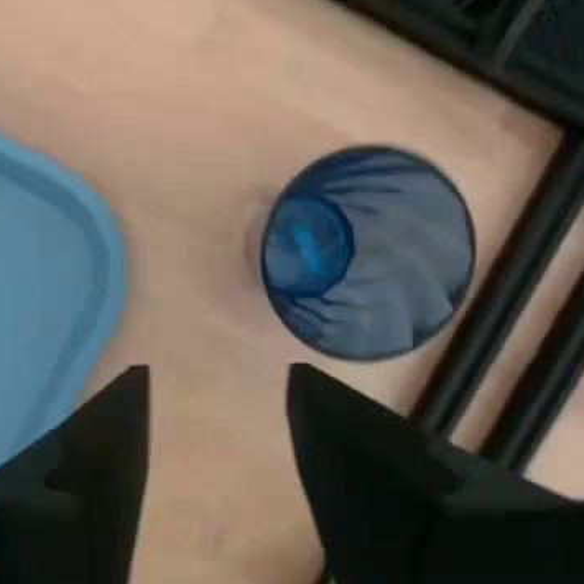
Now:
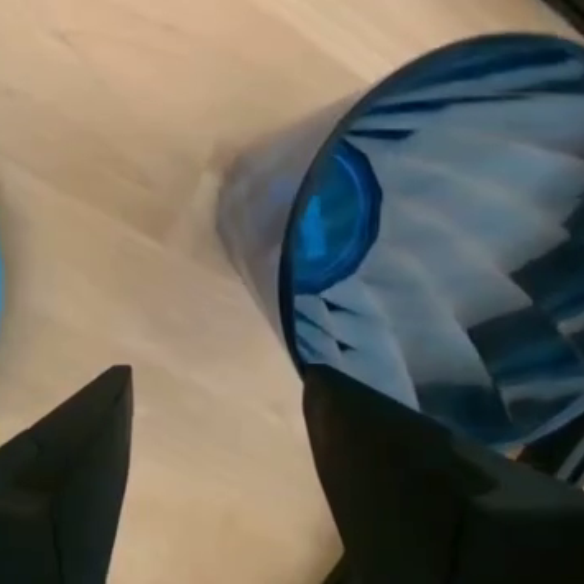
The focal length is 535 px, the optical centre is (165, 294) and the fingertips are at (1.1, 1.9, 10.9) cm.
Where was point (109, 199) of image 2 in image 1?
[188, 221]
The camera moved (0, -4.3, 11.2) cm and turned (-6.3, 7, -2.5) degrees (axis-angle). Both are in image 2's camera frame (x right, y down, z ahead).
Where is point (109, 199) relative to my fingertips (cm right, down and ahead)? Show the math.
Match in image 1: (188, 221)
Lens distortion: small
With the camera's turn undone = (188, 221) rotated by (6.3, -7, 2.5) degrees = (127, 159)
Shift in y = 159 - 199 = -40 px
Pixels from centre = 159 - 294 = -135 px
Depth = (focal length × move down - pixels from centre × move ahead) / shift = (535 × (-4.3) - (-135) × 11.2) / (-40) = (-2300.5 - (-1512)) / (-40) = -788.5 / (-40) = 19.7 cm
Right of the camera = (x - centre x) × depth / focal length = (109 - 165) × 19.7 / 535 = -2.1 cm
Down from the camera = (y - centre y) × depth / focal length = (199 - 294) × 19.7 / 535 = -3.5 cm
Offset = (right, down, depth) - fingertips = (-2.1, -3.5, 19.7) - (1.1, 1.9, 10.9) = (-3.2, -5.4, 8.8) cm
Between the fingers? no
